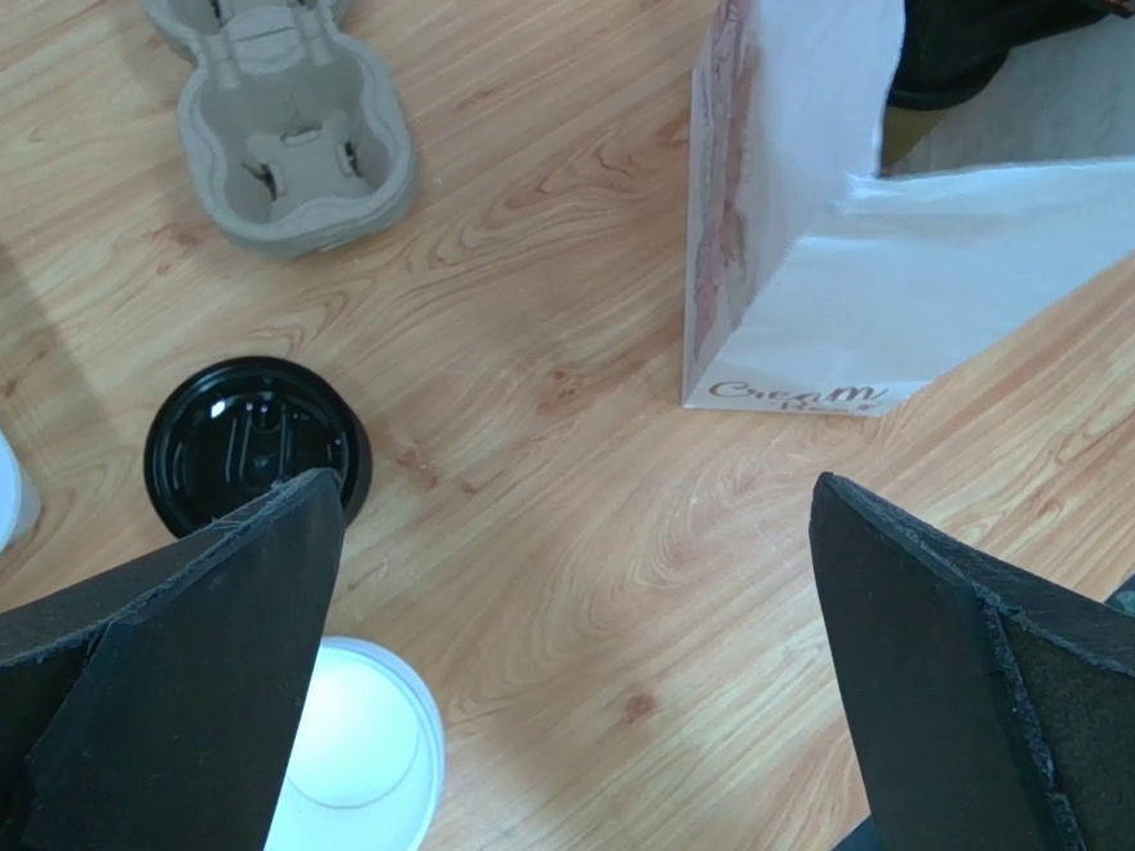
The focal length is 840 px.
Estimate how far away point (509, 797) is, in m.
0.413
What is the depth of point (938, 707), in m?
0.096
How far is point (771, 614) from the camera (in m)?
0.445
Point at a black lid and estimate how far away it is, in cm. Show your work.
Pixel: (256, 446)
Opposite edges: (143, 452), (366, 434)
Size in pixels = sqrt((366 - 143)^2 + (452 - 434)^2) = 224 px
Actual size: about 9.1 cm
Distance = focal length * actual size / size in pixels = 840 * 9.1 / 224 = 34.1 cm
